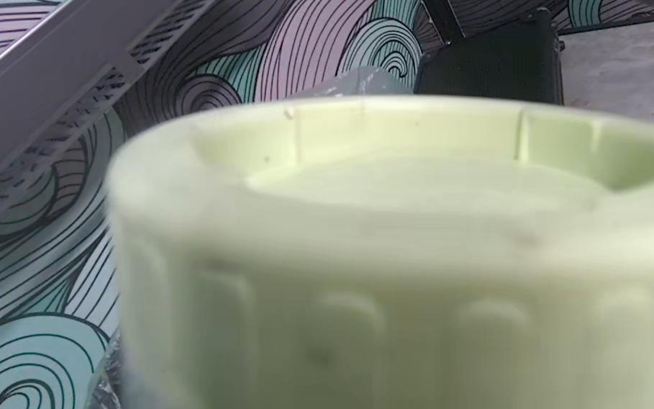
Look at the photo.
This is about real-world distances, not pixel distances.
Going straight from point (297, 158) to point (558, 54) covers 61.8 centimeters.
distance from point (419, 111) to point (93, 302) is roughly 55.2 centimeters
In camera coordinates, point (558, 54) has a depth of 59.2 centimeters.
A straight line from point (206, 83) to point (570, 11) would be 56.3 centimeters long.
Of point (93, 302) and point (376, 24), the shallower in depth is point (93, 302).
